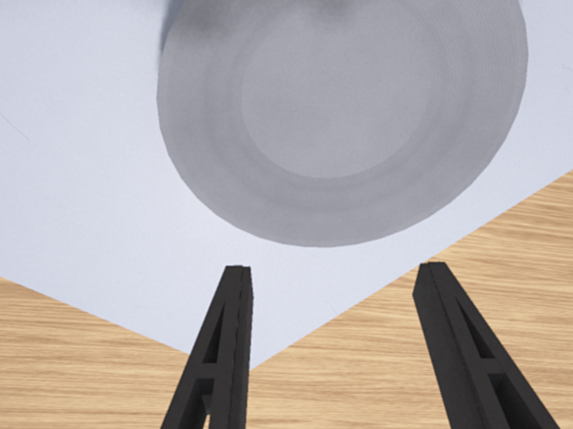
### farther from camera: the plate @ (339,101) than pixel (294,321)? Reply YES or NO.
NO

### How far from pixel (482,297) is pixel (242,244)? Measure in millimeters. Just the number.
181

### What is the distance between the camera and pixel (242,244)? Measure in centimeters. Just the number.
26.5

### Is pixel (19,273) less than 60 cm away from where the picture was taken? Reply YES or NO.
YES

